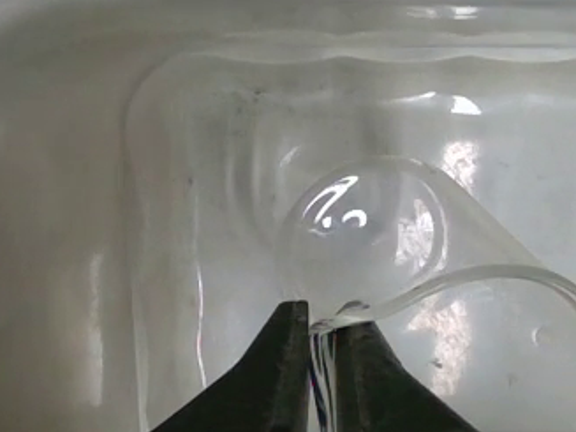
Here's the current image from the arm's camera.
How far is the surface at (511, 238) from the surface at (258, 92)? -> The segment joining the surface at (511, 238) and the surface at (258, 92) has a length of 3.5 inches.
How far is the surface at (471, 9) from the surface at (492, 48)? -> The segment joining the surface at (471, 9) and the surface at (492, 48) has a length of 4.9 inches.
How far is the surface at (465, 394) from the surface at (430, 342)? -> The segment joining the surface at (465, 394) and the surface at (430, 342) has a length of 0.9 inches.
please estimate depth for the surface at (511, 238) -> The distance from the camera to the surface at (511, 238) is 9.2 inches.
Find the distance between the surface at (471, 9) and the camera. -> From the lens, the surface at (471, 9) is about 3.8 inches away.
